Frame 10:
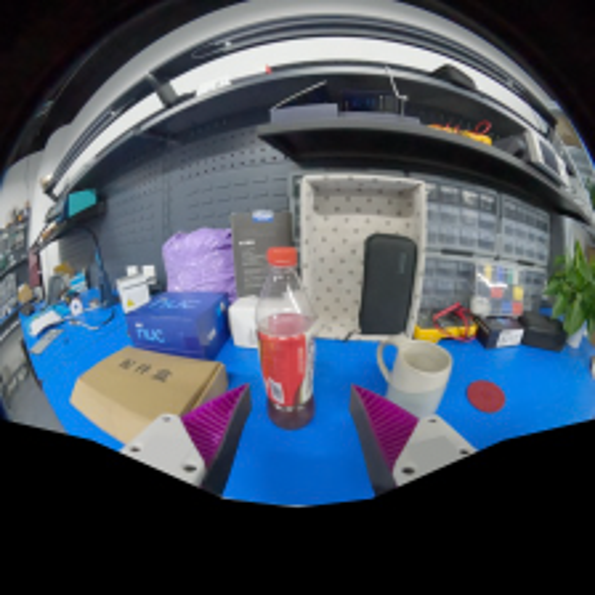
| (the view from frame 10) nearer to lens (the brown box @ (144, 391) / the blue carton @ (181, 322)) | The brown box |
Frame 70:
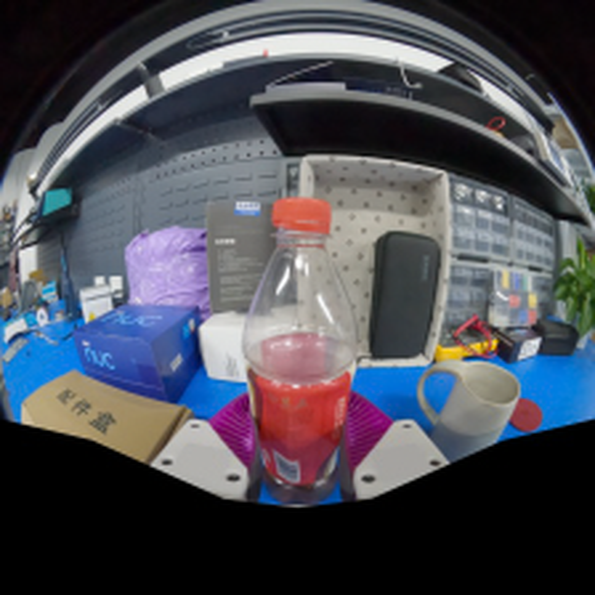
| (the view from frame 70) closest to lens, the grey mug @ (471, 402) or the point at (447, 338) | The grey mug @ (471, 402) |
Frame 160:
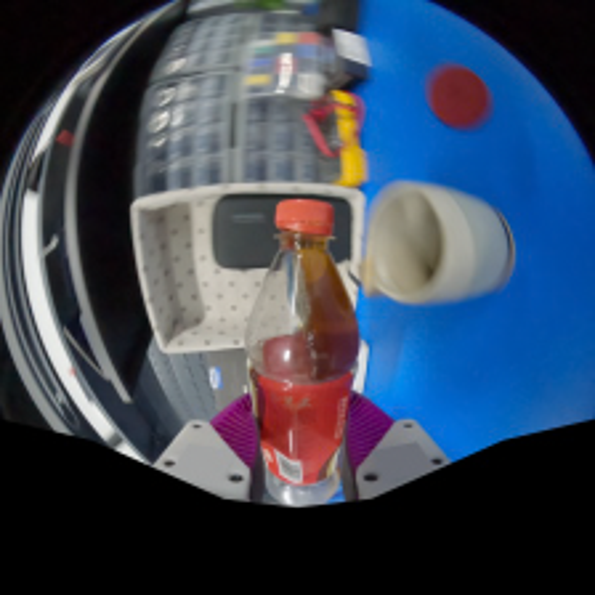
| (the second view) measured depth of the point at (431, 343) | 14 inches |
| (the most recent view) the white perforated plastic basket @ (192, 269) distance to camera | 15 inches |
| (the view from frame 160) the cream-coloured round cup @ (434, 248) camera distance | 6 inches |
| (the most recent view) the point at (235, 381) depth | 17 inches |
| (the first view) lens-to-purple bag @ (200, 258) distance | 22 inches |
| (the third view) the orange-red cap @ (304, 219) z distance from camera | 4 inches |
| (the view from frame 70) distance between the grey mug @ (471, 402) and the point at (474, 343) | 11 inches |
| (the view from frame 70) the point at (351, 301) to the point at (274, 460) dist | 14 inches |
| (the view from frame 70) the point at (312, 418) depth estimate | 4 inches |
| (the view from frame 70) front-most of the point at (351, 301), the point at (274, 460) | The point at (274, 460) |
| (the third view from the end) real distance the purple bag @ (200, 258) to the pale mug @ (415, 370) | 21 inches |
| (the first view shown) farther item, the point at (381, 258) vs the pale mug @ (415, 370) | The point at (381, 258) |
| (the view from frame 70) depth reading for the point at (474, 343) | 13 inches |
